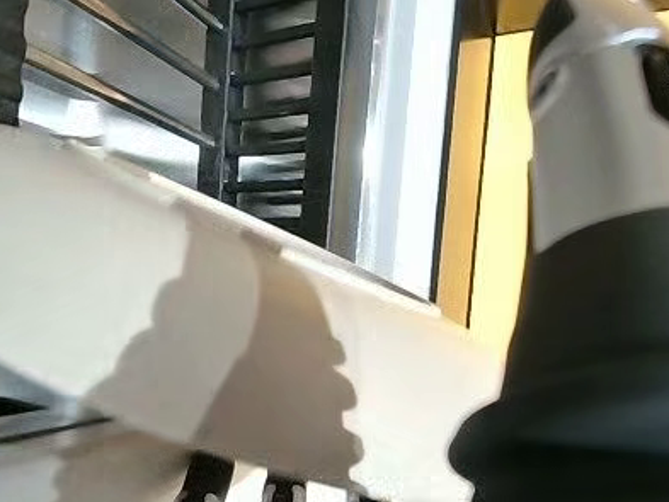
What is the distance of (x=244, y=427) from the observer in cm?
7.7

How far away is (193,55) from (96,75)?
0.222 feet

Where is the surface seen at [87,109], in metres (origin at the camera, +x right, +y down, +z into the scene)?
(-0.101, -0.057, 0.219)

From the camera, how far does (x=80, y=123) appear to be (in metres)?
0.215

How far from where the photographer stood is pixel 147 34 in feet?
0.814

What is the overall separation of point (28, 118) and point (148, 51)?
7.6cm

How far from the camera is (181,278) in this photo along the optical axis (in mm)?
80

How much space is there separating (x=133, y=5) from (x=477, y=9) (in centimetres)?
23.8

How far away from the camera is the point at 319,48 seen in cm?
26.5

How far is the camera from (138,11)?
0.808ft

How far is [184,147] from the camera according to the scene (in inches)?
10.53

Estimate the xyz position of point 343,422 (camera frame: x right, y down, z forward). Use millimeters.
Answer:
(2, 28, 82)

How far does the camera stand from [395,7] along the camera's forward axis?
28.9cm

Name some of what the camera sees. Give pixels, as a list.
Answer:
- plate [120, 315]
